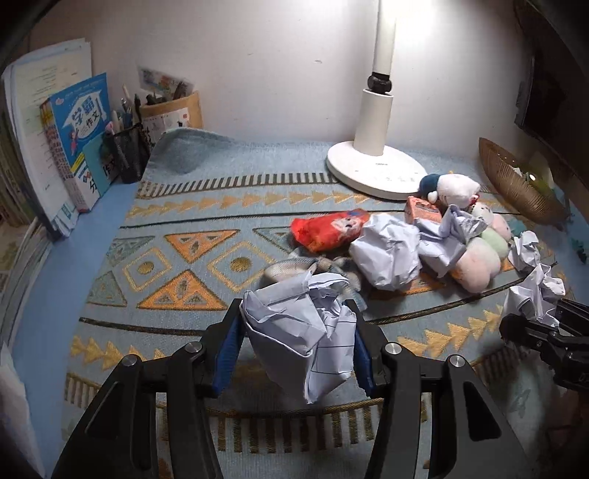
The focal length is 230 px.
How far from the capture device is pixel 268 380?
13.1 cm

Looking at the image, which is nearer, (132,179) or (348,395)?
(348,395)

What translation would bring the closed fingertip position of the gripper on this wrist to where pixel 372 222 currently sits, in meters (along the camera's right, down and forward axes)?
(0.062, -0.053, 0.037)

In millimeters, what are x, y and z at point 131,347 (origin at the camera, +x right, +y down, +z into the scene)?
(-129, 81, 136)

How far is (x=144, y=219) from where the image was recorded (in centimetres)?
23.7

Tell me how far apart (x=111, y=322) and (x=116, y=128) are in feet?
0.925

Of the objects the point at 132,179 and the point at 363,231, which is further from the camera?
the point at 132,179

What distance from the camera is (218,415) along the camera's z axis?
0.111 m

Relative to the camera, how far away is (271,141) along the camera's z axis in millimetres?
358

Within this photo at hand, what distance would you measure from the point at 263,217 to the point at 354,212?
9.5 cm

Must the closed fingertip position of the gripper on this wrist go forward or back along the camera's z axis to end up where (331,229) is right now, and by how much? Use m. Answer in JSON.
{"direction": "forward", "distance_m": 0.047}

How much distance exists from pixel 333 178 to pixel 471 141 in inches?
15.04

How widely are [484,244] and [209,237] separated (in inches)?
11.33

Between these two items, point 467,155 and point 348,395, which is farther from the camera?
point 467,155

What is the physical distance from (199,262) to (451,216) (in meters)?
0.228

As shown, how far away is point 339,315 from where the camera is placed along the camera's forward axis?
0.091 meters

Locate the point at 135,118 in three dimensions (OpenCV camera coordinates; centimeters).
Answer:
(-23.9, -19.4, 24.3)

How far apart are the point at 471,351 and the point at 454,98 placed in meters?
0.443

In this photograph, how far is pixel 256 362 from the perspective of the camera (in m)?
0.139

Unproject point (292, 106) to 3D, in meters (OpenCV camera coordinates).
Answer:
(-0.001, -0.227, 0.319)

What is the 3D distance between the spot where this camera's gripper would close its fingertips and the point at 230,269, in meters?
0.082

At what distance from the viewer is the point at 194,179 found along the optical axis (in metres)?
0.293

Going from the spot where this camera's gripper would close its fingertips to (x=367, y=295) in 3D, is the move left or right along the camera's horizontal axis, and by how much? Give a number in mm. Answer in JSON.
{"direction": "right", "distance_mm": 61}

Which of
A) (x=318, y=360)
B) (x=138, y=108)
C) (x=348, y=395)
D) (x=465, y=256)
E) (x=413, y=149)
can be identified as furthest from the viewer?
(x=413, y=149)

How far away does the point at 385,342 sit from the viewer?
8.0 cm

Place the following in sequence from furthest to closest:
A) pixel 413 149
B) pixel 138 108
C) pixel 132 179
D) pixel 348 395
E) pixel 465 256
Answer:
pixel 413 149 → pixel 132 179 → pixel 138 108 → pixel 465 256 → pixel 348 395

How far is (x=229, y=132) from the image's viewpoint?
1.113 ft
